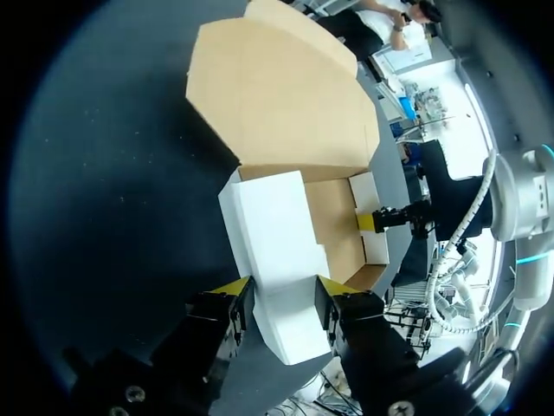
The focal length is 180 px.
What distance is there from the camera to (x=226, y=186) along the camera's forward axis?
0.12 m

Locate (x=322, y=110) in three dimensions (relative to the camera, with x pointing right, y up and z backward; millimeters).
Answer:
(35, 98, -150)

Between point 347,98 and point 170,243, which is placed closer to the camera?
point 170,243

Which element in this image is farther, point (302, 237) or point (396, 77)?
point (396, 77)

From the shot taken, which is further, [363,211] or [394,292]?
[394,292]

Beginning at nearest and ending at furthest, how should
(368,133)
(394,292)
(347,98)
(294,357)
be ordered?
(294,357) < (347,98) < (368,133) < (394,292)

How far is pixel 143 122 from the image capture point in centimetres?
9.5

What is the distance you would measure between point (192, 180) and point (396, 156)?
617 millimetres

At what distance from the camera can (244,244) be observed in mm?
107

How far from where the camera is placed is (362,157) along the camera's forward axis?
210 millimetres

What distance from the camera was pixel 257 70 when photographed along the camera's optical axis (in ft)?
0.33

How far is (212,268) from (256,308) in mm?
45

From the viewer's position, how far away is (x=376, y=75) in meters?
0.86

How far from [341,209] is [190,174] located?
186mm

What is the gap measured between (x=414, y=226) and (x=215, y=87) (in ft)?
0.71

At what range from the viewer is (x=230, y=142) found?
100 mm

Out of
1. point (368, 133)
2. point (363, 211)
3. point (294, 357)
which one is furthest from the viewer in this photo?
point (363, 211)

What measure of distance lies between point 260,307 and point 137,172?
128mm

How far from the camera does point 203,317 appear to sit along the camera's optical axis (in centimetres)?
6.8

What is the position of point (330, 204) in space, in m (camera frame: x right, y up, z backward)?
(0.055, 0.013, -0.221)

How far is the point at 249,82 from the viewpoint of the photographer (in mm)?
98

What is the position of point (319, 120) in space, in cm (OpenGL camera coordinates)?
(3.2, 8.6, -15.0)

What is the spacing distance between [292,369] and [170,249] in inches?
7.33
